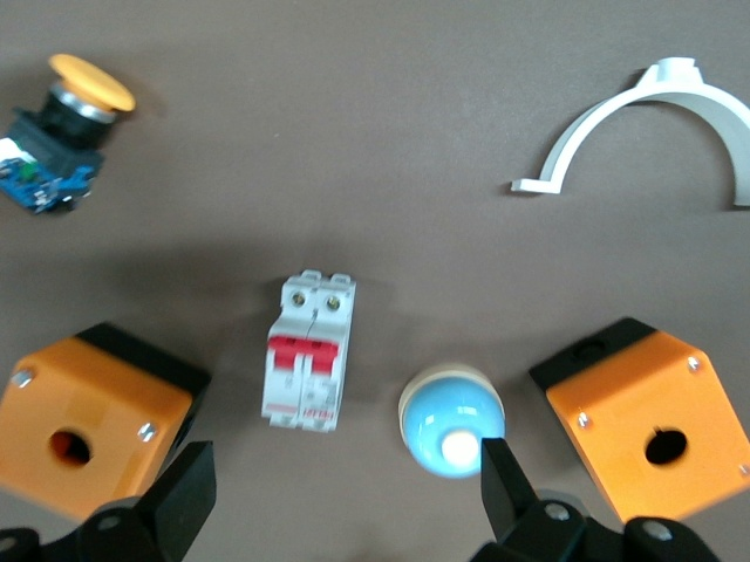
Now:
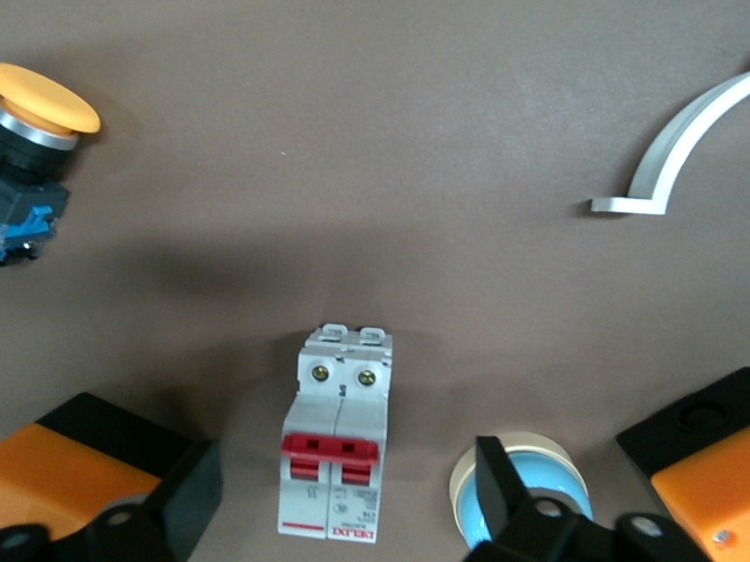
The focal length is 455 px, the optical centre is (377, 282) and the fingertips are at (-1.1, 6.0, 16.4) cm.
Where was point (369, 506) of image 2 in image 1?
[331, 393]
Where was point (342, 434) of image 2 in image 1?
[312, 337]
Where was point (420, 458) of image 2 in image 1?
[375, 381]
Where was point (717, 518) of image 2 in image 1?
[582, 409]
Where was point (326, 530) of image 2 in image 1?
[299, 410]
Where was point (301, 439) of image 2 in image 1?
[282, 338]
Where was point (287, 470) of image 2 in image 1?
[271, 362]
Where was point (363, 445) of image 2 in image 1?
[328, 344]
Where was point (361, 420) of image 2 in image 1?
[327, 330]
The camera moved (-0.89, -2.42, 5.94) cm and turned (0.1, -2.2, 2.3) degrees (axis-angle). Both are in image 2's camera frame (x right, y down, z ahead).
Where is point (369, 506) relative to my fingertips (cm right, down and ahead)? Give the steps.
Match in image 1: (331, 393)
Lens distortion: small
Without the rotation = (331, 393) rotated by (-0.1, 2.2, -2.3) degrees = (353, 395)
Parallax in y = 395 - 506 = -111 px
Pixels from centre = 395 - 282 = 113 px
Depth = (focal length * move down - pixels from centre * move ahead) / parallax = (455 * (-2.42) - 113 * 5.94) / (-111) = (-1101.1 - 671.22) / (-111) = -1772.32 / (-111) = 16.0 cm
Right of the camera = (x - centre x) * depth / focal length = (369 - 377) * 16.0 / 455 = -0.3 cm
Down from the camera = (y - centre y) * depth / focal length = (506 - 282) * 16.0 / 455 = 7.9 cm
Offset = (right, down, depth) - fingertips = (-0.3, 7.9, 16.0) - (-1.1, 6.0, 16.4) = (0.8, 1.9, -0.4) cm
Between the fingers? no
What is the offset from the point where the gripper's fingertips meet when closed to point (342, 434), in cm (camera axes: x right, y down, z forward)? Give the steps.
Match in image 1: (312, 337)
Lens distortion: small
Without the rotation = (312, 337) rotated by (-0.1, 2.2, -2.3) degrees = (332, 340)
Parallax in y = 340 - 434 = -94 px
Pixels from centre = 340 - 282 = 58 px
Depth = (focal length * move down - pixels from centre * move ahead) / parallax = (455 * (-2.42) - 58 * 5.94) / (-94) = (-1101.1 - 344.52) / (-94) = -1445.62 / (-94) = 15.4 cm
Right of the camera = (x - centre x) * depth / focal length = (342 - 377) * 15.4 / 455 = -1.2 cm
Down from the camera = (y - centre y) * depth / focal length = (434 - 282) * 15.4 / 455 = 5.1 cm
Offset = (right, down, depth) - fingertips = (-1.2, 5.1, 15.4) - (-1.1, 6.0, 16.4) = (-0.1, -0.9, -1.0) cm
Between the fingers? yes
